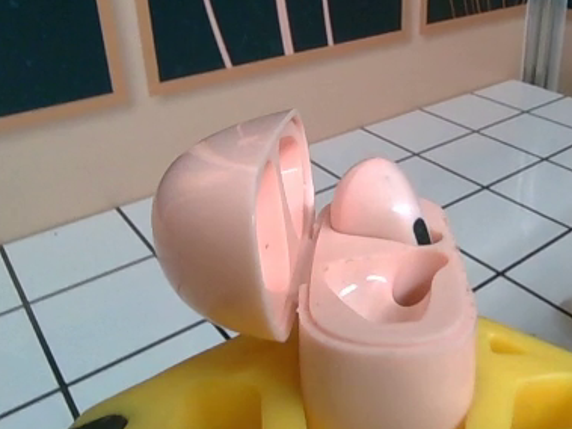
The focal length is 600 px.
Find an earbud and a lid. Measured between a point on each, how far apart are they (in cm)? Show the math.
Earbud: at (375, 203), depth ≈ 8.5 cm
Lid: at (234, 203), depth ≈ 6.2 cm
Gap across the image ≈ 1.5 cm
Depth gap = 8.5 - 6.2 = 2.3 cm
Distance = √(gap across the image² + depth gap²) = √(1.5² + 2.3²) = 2.7 cm
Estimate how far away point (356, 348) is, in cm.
6.0
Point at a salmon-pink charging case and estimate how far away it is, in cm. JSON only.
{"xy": [385, 308], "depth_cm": 7.3}
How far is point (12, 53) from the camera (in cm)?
47.5
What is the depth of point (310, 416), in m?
0.065
